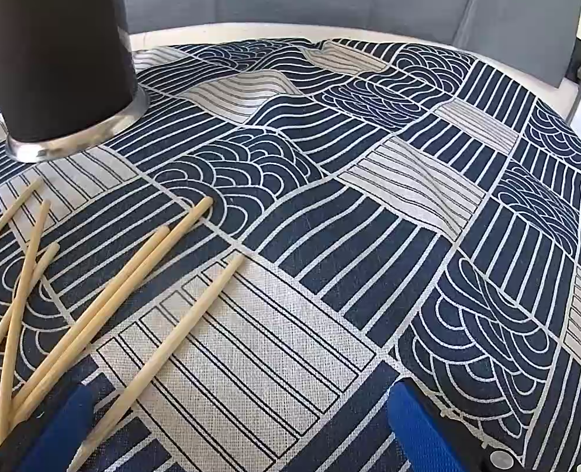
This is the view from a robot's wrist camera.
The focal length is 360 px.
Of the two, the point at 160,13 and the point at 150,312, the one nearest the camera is the point at 150,312.
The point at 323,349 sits 124 mm from the camera.
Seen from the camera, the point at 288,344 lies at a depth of 123 mm.
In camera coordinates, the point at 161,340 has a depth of 119 mm.
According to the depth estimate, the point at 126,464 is 86 mm from the camera.
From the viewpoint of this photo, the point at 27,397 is 91 mm away.
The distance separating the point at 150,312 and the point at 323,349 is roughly 66 mm.
